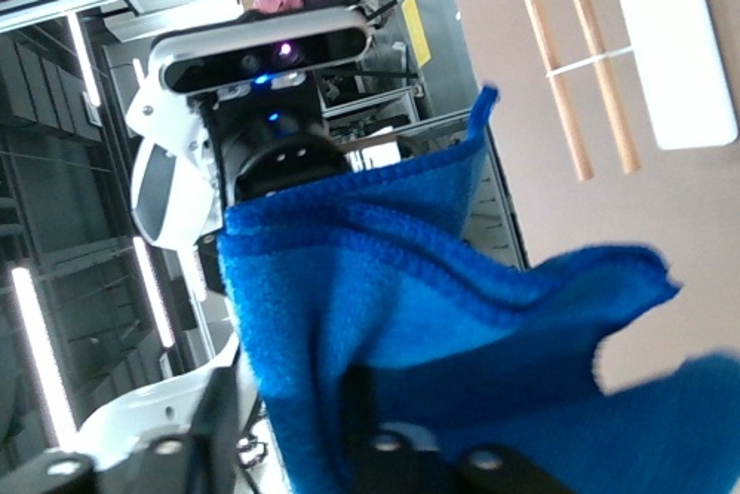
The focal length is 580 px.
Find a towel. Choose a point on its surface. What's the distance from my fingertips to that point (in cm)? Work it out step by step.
Where the fingertips would meet: pixel (289, 398), depth ≈ 16.4 cm
Towel: pixel (350, 269), depth ≈ 14.0 cm
Forward = object depth − fingertip depth = 14.0 − 16.4 = -2.4 cm
Right of the fingertips ≈ 1.7 cm
Down from the fingertips ≈ -4.0 cm
Straight-line distance = √(forward² + right² + down²) = √((-2.4)² + 1.7² + (-4.0)²) = 5.0 cm
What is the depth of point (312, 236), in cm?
13.9
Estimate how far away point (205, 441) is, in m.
0.123
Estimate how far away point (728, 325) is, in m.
0.641
